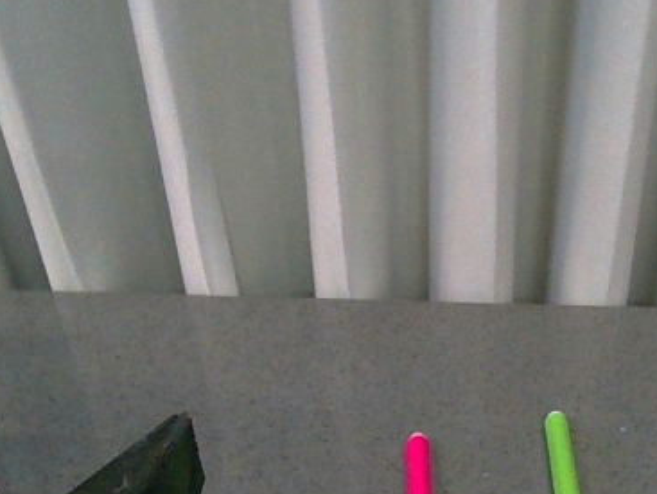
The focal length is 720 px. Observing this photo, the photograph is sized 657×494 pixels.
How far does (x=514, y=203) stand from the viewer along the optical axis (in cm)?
61.2

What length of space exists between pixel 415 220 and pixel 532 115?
142mm

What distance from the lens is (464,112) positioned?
572mm

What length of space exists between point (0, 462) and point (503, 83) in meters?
0.45

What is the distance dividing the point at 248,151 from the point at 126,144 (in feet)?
0.40

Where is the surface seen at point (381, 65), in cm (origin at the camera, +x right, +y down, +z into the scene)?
(4.4, -14.7, 58.5)

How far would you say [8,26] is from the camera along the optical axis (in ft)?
1.94

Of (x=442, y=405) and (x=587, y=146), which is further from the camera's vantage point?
(x=587, y=146)

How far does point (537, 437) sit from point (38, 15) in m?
0.50

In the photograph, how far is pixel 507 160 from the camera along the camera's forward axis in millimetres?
586

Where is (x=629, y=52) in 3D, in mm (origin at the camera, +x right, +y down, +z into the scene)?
(227, -147, 520)

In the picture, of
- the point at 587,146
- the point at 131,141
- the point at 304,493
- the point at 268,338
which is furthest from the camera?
the point at 131,141

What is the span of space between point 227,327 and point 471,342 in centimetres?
21.2

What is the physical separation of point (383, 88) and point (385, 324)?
0.20 meters

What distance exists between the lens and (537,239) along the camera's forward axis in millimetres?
647

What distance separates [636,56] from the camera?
1.704 ft

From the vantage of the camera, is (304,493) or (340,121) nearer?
(304,493)

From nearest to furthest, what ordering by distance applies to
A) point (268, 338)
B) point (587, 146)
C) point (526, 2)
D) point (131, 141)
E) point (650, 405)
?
point (650, 405), point (526, 2), point (587, 146), point (268, 338), point (131, 141)

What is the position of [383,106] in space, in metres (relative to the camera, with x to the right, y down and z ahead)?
(0.047, -0.117, 0.602)

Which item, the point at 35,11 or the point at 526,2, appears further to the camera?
the point at 35,11

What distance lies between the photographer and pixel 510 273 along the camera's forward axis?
64.6 cm

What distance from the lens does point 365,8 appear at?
1.823 ft

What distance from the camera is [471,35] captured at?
1.776ft
